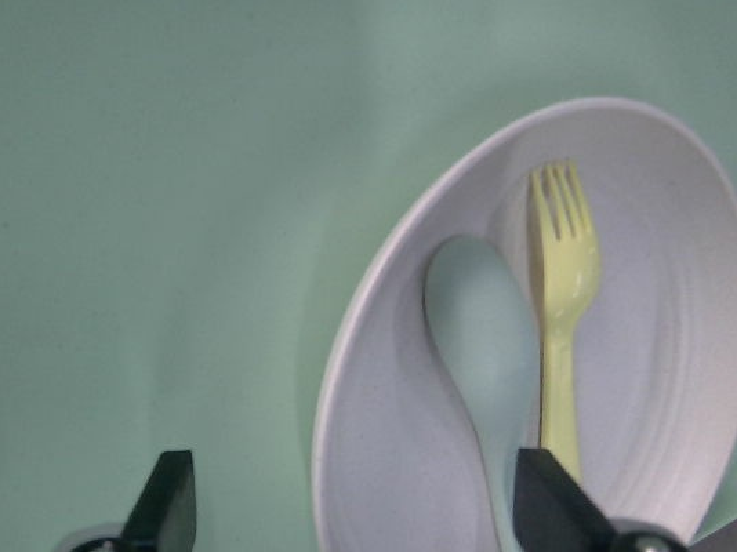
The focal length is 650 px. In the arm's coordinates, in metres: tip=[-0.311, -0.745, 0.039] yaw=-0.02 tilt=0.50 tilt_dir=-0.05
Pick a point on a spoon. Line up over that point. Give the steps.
Spoon: pixel (479, 313)
Spot straight below the gripper: (320, 449)
Offset right in the image ≈ 0.052 m
Offset up in the image ≈ 0.031 m
Image right, in the arm's axes = (cos(yaw), sin(yaw)) = (cos(-0.02), sin(-0.02)) = (1.000, -0.020)
Image up, in the arm's axes = (-sin(yaw), cos(yaw)) = (0.020, 1.000)
Move = offset right * image right + offset up * image up = 0.052 * (1.000, -0.020) + 0.031 * (0.020, 1.000) = (0.053, 0.030) m
Goal = tip + move = (-0.311, -0.745) + (0.053, 0.030) = (-0.258, -0.715) m
Length of the move = sqrt(0.053^2 + 0.030^2) = 0.061 m
Already lined up (within 0.02 m)? 0.061 >= 0.02, so no
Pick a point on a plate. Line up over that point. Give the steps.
Plate: pixel (399, 496)
Spot straight below the gripper: (320, 449)
Offset right in the image ≈ 0.038 m
Offset up in the image ≈ -0.031 m
Image right, in the arm's axes = (cos(yaw), sin(yaw)) = (cos(-0.02), sin(-0.02)) = (1.000, -0.020)
Image up, in the arm's axes = (-sin(yaw), cos(yaw)) = (0.020, 1.000)
Move = offset right * image right + offset up * image up = 0.038 * (1.000, -0.020) + (-0.031) * (0.020, 1.000) = (0.037, -0.032) m
Goal = tip + move = (-0.311, -0.745) + (0.037, -0.032) = (-0.274, -0.777) m
Length of the move = sqrt(0.037^2 + (-0.032)^2) = 0.049 m
Already lined up (within 0.02 m)? 0.049 >= 0.02, so no
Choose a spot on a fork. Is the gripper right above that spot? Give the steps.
Fork: pixel (565, 261)
Spot straight below the gripper: (320, 449)
Offset right in the image ≈ 0.087 m
Offset up in the image ≈ 0.045 m
Image right, in the arm's axes = (cos(yaw), sin(yaw)) = (cos(-0.02), sin(-0.02)) = (1.000, -0.020)
Image up, in the arm's axes = (-sin(yaw), cos(yaw)) = (0.020, 1.000)
Move = offset right * image right + offset up * image up = 0.087 * (1.000, -0.020) + 0.045 * (0.020, 1.000) = (0.088, 0.043) m
Goal = tip + move = (-0.311, -0.745) + (0.088, 0.043) = (-0.223, -0.702) m
Length of the move = sqrt(0.088^2 + 0.043^2) = 0.098 m
Lined up (within 0.02 m)? 0.098 >= 0.02, so no
